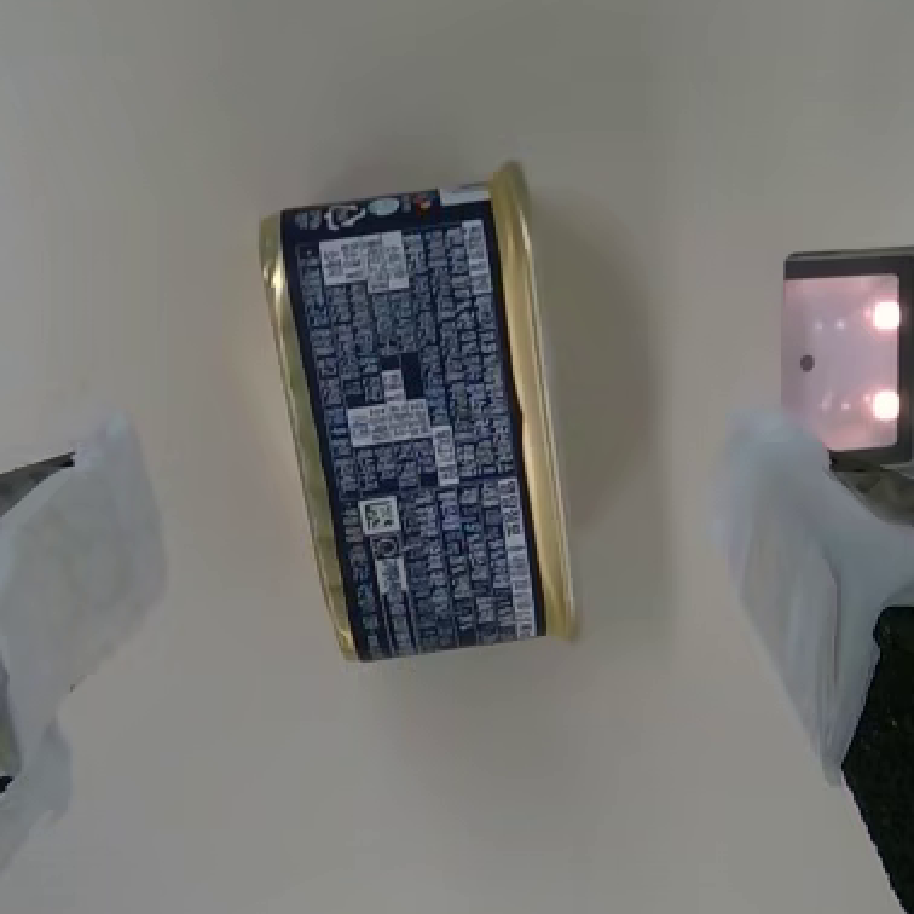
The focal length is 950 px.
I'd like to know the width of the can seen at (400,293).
That'd be about 48 millimeters.
